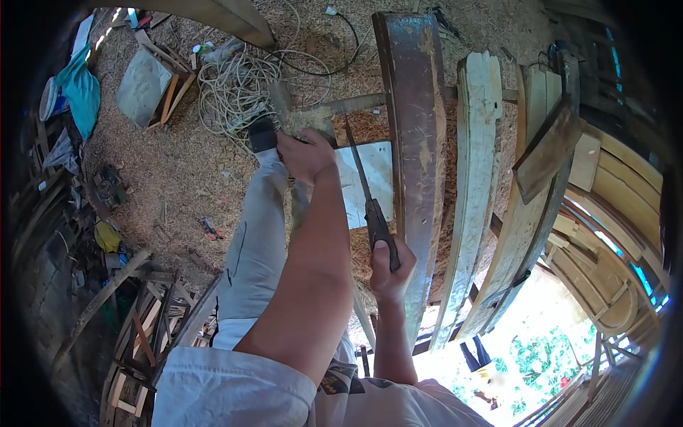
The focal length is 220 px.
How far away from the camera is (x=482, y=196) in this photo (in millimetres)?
554

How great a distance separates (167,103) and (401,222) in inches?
42.29

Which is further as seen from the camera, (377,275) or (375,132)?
(375,132)

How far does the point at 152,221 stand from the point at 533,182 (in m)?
2.010

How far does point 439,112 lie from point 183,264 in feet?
6.075

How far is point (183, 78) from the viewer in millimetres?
583

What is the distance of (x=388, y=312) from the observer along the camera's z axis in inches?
13.11

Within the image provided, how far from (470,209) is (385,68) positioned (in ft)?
1.529

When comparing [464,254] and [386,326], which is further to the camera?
[464,254]

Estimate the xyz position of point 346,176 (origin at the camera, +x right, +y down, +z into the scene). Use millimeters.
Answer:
(3, -99, 492)

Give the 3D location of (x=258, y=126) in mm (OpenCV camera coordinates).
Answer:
(-382, -412, 845)

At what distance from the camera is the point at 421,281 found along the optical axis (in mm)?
724

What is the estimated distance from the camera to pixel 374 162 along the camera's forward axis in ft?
1.574

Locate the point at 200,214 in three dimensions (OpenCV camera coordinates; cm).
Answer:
(-89.0, -3.3, 113.3)

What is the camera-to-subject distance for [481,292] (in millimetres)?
939

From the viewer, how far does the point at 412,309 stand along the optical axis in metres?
0.839

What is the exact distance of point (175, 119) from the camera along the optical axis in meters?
0.757

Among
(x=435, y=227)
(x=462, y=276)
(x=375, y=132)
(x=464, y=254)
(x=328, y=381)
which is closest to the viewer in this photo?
(x=328, y=381)

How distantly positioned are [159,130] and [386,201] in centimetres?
118.7

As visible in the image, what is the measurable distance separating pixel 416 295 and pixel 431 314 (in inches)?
68.77

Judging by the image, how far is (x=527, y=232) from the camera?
711 millimetres

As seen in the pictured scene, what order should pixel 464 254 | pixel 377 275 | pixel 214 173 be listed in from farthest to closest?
1. pixel 214 173
2. pixel 464 254
3. pixel 377 275

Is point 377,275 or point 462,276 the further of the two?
point 462,276
